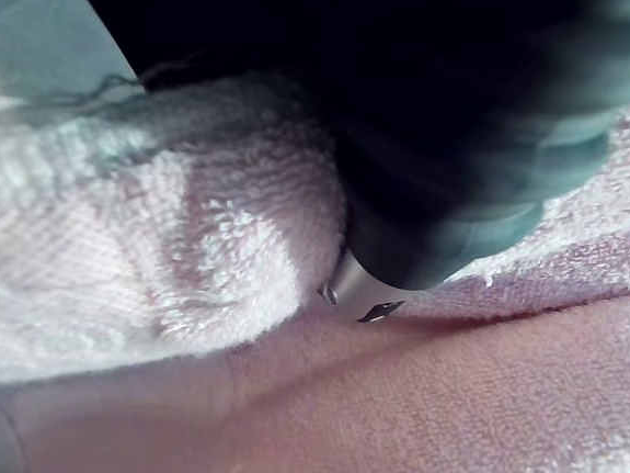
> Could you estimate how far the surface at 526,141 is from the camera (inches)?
2.2 in.
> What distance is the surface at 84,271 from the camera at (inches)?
3.1 in.
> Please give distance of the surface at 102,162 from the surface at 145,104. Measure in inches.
0.6 in.
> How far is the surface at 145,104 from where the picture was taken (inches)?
3.0 in.
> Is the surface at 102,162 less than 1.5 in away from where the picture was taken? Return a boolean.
False
